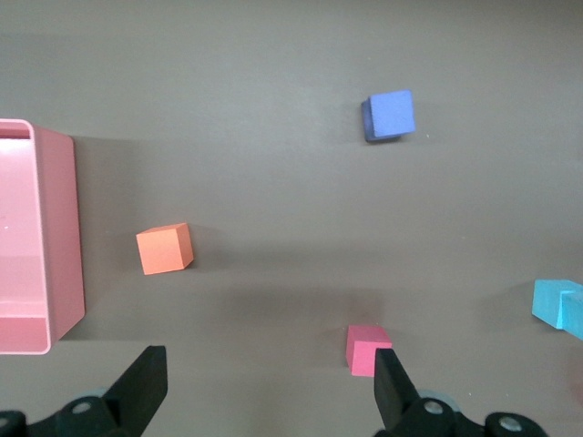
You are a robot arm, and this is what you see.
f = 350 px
What's the camera's distance to the spot at (x=324, y=238)? Measure in centimetres. Leave out the unit.
58.1
What's the camera depth reading for the spot at (x=299, y=155)? Measure in centimetres. Leave out the unit.
56.1
How much distance separates the camera from the spot at (x=265, y=95)? Measure in centimetres. Leave out the unit.
54.7
Please tell me the depth of the spot at (x=373, y=279) as seen from the camera. Measure in centimetres. Leave out the unit.
59.2
I'd like the distance from the camera to the spot at (x=262, y=127). Measure in centimetres. Leave out the unit.
55.4
Give me the range from the camera to the spot at (x=78, y=327). Measure in centimetres. Leave out the unit.
59.5
